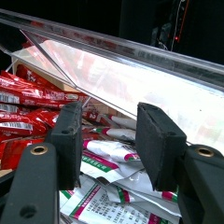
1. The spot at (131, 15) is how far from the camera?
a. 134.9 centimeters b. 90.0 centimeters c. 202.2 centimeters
a
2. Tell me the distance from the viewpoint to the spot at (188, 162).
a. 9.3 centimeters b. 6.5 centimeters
b
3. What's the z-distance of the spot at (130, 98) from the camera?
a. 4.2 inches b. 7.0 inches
b
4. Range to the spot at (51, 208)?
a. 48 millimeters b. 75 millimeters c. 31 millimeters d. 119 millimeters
a
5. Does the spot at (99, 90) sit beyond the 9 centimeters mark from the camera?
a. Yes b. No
a
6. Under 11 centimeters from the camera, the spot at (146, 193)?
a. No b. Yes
a
